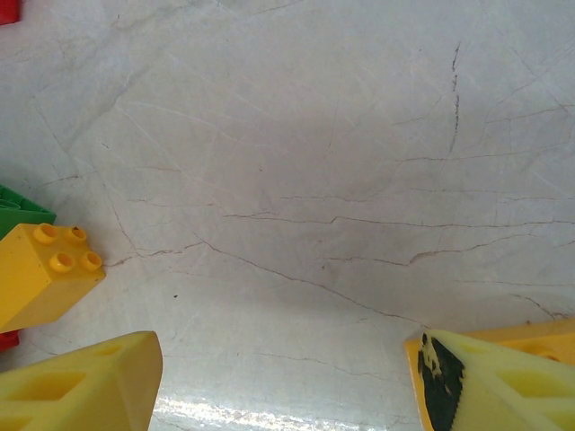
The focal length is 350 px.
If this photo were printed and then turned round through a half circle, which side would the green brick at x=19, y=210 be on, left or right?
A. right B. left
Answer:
A
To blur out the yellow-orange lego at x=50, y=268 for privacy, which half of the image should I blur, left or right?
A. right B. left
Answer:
B
